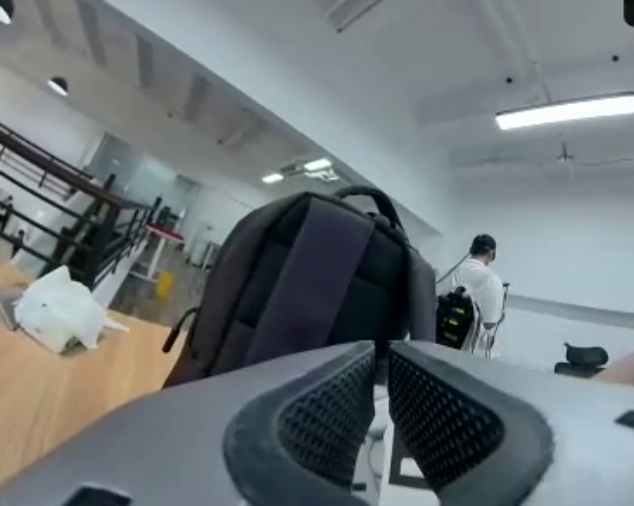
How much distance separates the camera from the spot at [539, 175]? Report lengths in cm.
Its depth is about 251.1 centimeters.
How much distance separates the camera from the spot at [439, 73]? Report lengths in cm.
Its depth is about 223.7 centimeters.
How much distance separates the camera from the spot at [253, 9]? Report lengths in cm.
Its depth is about 182.6 centimeters.
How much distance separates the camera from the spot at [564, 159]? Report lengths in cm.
Its depth is about 184.9 centimeters.
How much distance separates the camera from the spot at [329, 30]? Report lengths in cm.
Its depth is about 218.3 centimeters.
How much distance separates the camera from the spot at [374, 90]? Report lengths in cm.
Its depth is about 260.5 centimeters.
